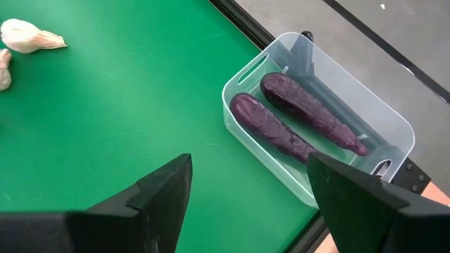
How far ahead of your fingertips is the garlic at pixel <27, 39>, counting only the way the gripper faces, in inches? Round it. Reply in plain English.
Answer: Projected onto the approach axis, the distance from the fingertips to the garlic at pixel <27, 39> comes to 9 in.
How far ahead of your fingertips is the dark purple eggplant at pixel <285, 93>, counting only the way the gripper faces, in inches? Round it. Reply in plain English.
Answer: Projected onto the approach axis, the distance from the fingertips to the dark purple eggplant at pixel <285, 93> comes to 8 in.
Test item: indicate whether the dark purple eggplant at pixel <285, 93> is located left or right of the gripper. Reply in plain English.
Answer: Measured against the claw, the dark purple eggplant at pixel <285, 93> lies right.
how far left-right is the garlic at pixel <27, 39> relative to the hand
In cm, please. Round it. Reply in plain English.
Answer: To line the gripper up with the garlic at pixel <27, 39>, it needs to move 27 cm left.
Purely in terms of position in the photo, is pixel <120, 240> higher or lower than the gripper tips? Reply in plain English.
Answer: Pixel <120, 240> is lower in the photo.
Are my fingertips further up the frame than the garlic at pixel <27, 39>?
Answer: No.
